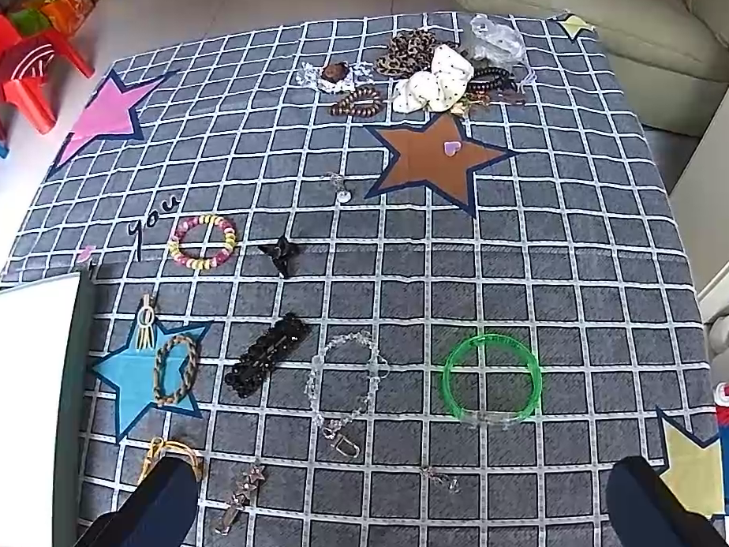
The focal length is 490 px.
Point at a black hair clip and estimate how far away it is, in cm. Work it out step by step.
Pixel: (248, 375)
Endpoints: (234, 389), (299, 318)
Size in pixels = √((299 - 234)² + (389 - 318)²) = 96 px
Real size ≈ 7.9 cm
Depth = focal length × real size / size in pixels = 490 × 7.9 / 96 = 40.3 cm
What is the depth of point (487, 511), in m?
0.326
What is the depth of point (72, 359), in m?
0.366
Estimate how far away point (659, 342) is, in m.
0.371
